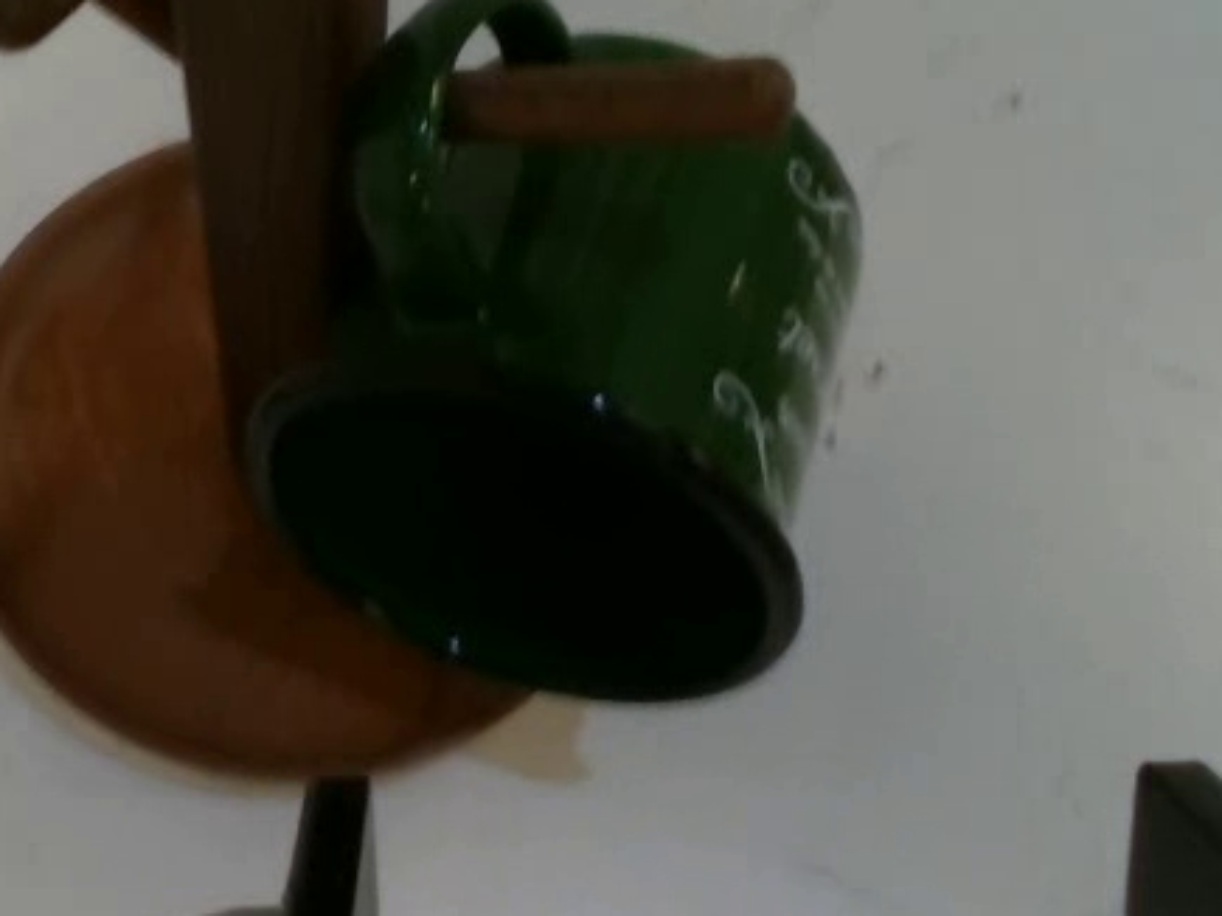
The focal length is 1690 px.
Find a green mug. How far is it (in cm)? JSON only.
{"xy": [549, 414], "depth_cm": 23.1}
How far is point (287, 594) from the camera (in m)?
0.351
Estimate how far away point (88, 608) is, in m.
0.347
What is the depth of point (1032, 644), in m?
0.364
